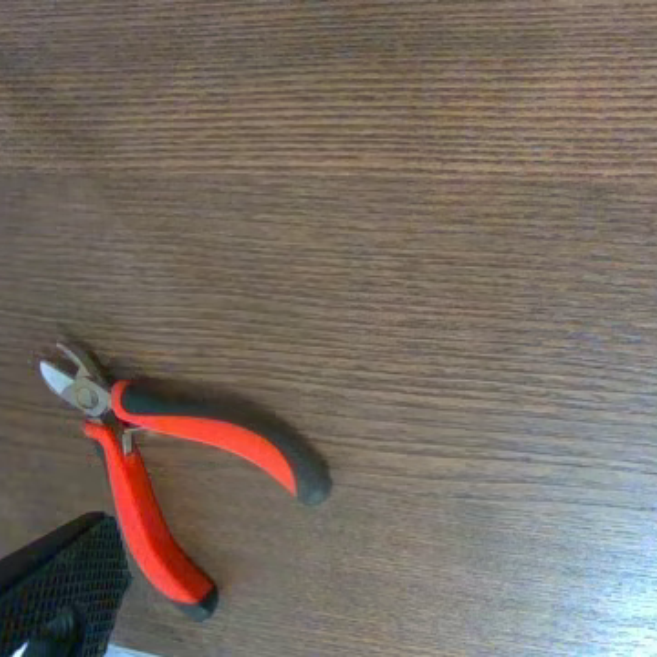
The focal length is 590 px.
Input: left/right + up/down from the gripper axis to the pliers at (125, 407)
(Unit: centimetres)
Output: Left by 9.6 centimetres / down by 3.9 centimetres.
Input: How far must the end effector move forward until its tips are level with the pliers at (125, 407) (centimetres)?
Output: Roughly 10.1 centimetres.
